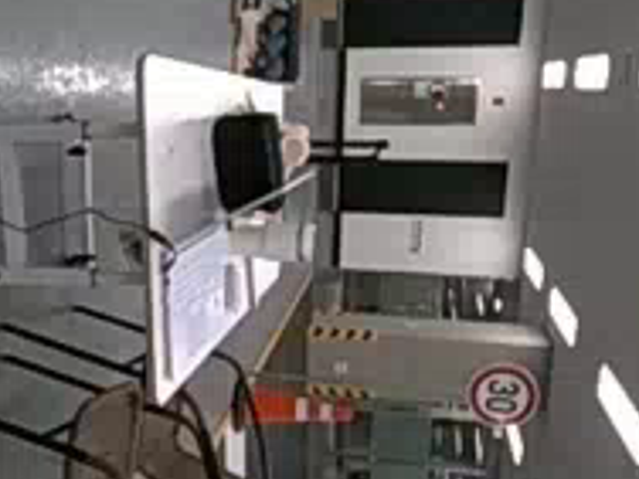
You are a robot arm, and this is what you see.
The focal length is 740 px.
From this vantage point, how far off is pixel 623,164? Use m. 6.157 metres
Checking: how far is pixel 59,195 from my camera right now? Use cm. 231.2 centimetres
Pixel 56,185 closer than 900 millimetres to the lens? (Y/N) N
